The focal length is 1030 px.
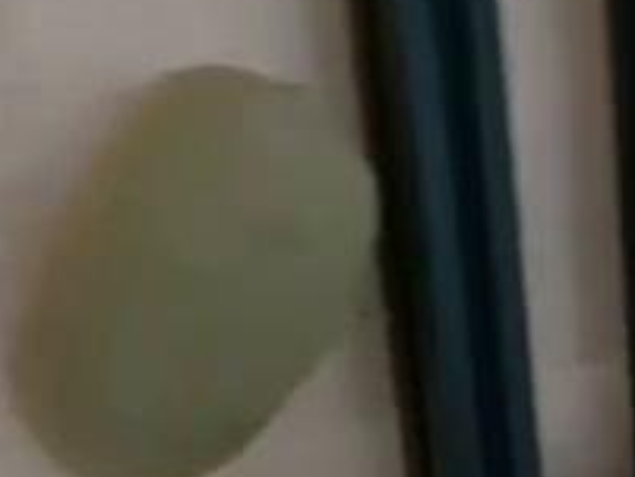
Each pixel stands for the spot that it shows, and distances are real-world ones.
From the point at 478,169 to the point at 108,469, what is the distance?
9.3cm

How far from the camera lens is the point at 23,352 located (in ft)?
0.618

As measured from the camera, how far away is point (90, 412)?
18.0 centimetres

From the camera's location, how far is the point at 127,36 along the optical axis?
193 mm

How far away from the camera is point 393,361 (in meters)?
0.222

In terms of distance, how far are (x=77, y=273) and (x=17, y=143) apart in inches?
1.10

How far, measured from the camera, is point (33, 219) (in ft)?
0.622

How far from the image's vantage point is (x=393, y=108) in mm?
205

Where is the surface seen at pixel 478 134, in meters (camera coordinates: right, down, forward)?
(0.030, -0.019, 0.208)

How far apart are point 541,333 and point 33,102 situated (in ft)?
0.395

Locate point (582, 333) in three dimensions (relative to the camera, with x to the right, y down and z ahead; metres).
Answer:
(0.058, 0.022, 0.238)

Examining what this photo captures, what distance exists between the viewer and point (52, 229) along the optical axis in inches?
7.54

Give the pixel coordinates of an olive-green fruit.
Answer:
(191, 279)

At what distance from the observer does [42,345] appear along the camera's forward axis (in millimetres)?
183

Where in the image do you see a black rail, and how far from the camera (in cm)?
(412, 279), 21.1 cm
